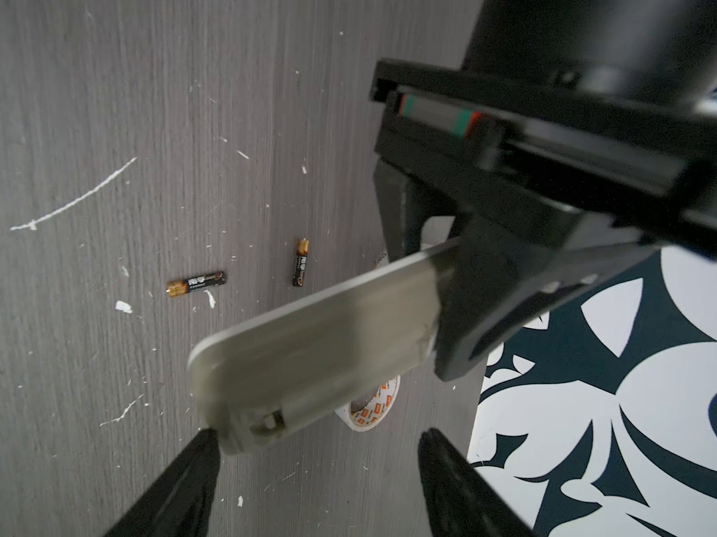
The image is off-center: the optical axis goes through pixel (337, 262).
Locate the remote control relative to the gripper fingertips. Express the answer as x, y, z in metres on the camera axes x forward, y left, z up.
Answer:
(-0.004, 0.002, 0.030)
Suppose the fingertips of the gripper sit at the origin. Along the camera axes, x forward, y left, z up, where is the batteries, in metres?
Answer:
(0.141, 0.096, 0.042)
